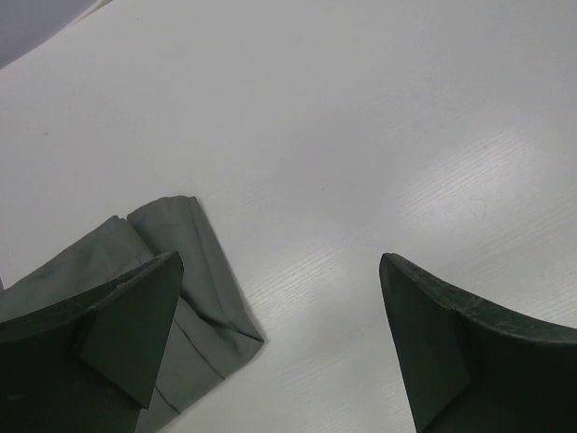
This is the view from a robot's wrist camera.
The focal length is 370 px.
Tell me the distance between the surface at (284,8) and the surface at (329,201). Approx. 248 millimetres
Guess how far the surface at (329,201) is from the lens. Approx. 389 millimetres
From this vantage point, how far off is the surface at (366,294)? Approx. 364 millimetres
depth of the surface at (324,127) Approx. 406 millimetres
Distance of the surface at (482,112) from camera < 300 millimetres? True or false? False
